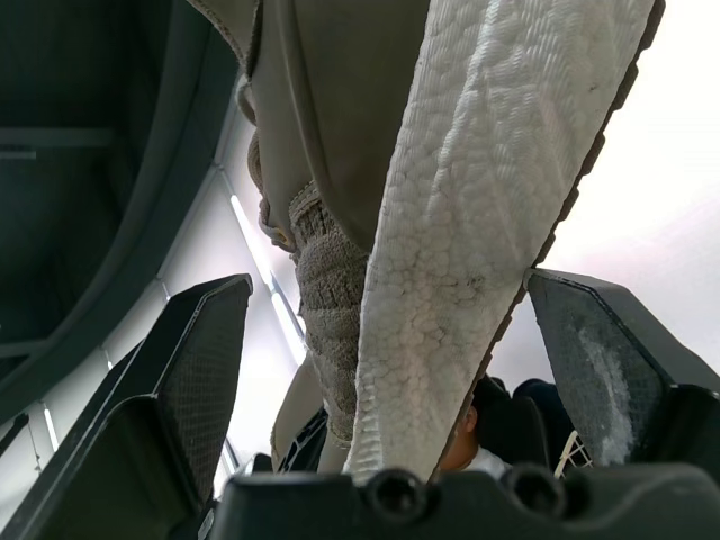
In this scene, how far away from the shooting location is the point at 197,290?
0.277 feet

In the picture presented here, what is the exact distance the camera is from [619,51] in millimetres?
85

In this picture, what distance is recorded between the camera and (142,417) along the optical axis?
6.2 cm

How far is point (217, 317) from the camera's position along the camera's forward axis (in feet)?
0.278

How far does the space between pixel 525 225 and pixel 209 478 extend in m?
0.080

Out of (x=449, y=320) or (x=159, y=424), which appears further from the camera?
(x=449, y=320)

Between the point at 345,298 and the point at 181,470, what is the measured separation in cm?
5.1

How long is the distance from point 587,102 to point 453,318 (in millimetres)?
51

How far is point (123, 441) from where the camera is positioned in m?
0.060

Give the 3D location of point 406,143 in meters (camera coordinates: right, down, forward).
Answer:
(0.008, -0.024, 0.083)

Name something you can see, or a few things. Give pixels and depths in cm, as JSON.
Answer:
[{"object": "white sole", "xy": [473, 203], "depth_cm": 8.7}]

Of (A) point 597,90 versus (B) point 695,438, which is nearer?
(B) point 695,438

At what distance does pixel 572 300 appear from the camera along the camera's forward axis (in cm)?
8.3

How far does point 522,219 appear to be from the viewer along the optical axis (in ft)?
0.306

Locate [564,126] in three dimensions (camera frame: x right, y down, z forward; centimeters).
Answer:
(4.0, -2.9, 8.7)

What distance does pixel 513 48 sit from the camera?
0.080 m

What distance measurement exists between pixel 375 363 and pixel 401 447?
22 millimetres
